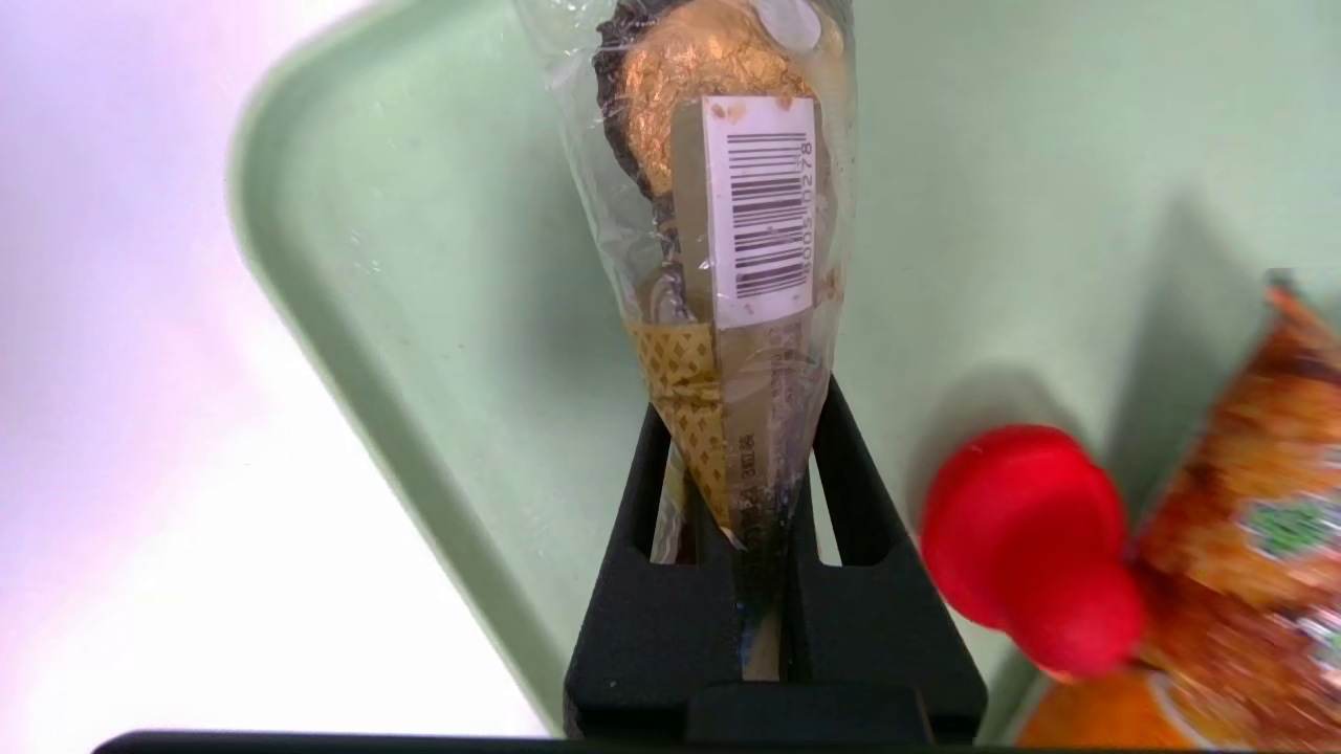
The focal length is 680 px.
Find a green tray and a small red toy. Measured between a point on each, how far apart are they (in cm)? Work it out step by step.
Green tray: at (418, 347), depth: about 15.6 cm
Small red toy: at (1032, 544), depth: about 14.1 cm
Gap in the image plane: about 14.0 cm
Depth gap = 15.6 - 14.1 = 1.5 cm
Total distance = sqrt(gap in the image plane^2 + depth gap^2) = sqrt(14.0^2 + 1.5^2) = 14.1 cm
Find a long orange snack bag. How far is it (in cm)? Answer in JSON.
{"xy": [1248, 461], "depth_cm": 12.5}
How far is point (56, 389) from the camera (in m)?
0.158
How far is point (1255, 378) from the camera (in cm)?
12.5
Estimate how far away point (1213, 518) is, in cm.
13.0
